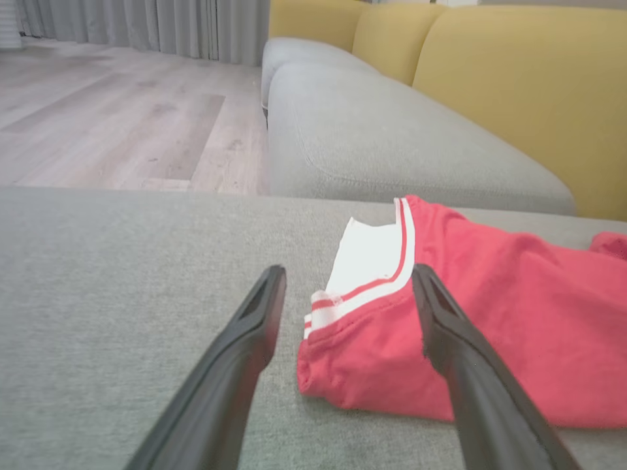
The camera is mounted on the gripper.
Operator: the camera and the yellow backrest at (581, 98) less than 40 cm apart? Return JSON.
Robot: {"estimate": false}
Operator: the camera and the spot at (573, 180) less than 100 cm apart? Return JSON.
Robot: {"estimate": true}
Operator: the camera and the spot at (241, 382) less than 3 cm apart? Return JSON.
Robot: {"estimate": false}
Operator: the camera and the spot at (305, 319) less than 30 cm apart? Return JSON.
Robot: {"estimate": true}
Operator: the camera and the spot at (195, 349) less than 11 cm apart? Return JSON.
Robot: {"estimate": false}
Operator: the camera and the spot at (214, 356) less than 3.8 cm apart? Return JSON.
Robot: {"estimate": false}
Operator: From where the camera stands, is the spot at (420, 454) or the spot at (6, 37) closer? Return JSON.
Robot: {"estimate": "spot at (420, 454)"}
